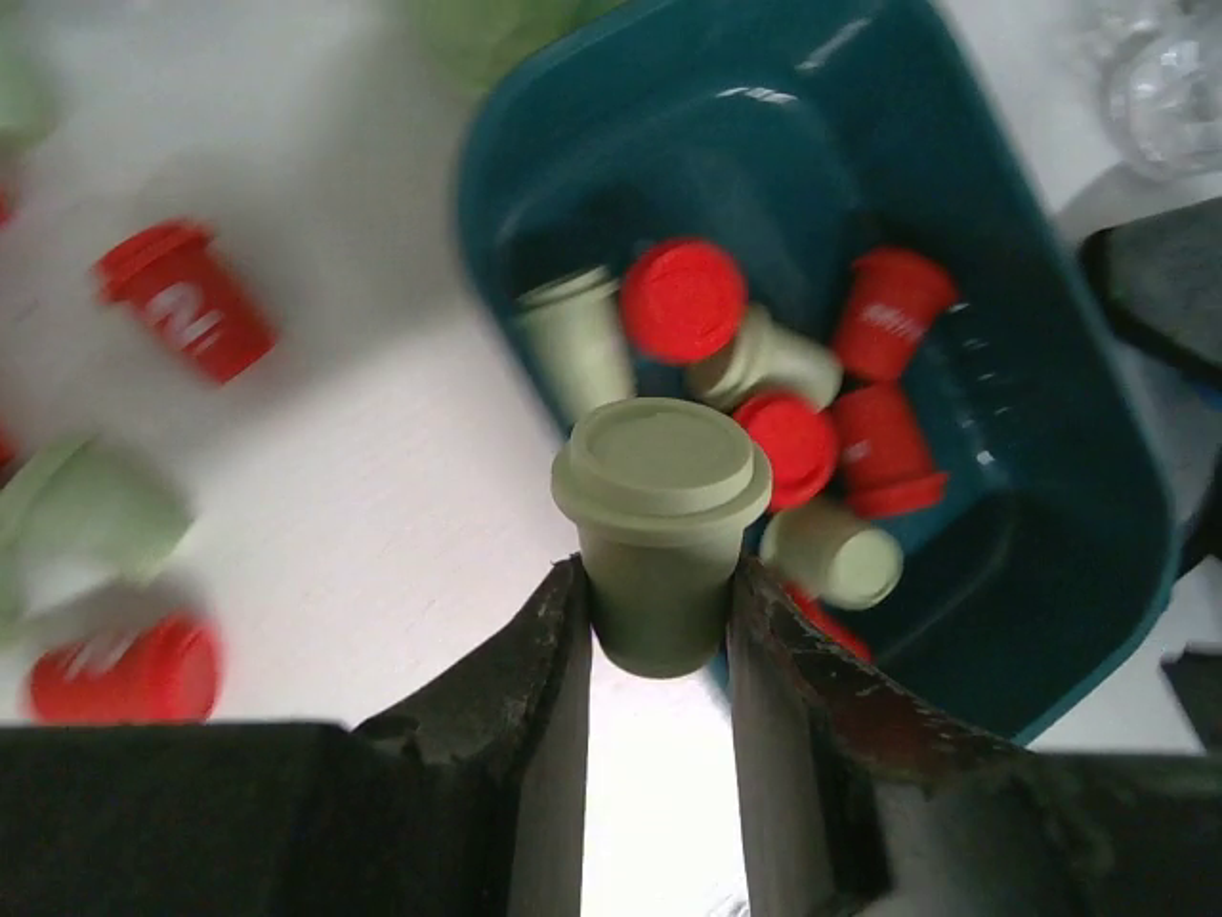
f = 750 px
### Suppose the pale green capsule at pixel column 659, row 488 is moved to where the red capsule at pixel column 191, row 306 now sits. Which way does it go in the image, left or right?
left

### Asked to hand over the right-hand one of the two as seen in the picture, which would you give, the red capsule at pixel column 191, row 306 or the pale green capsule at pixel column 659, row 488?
the pale green capsule

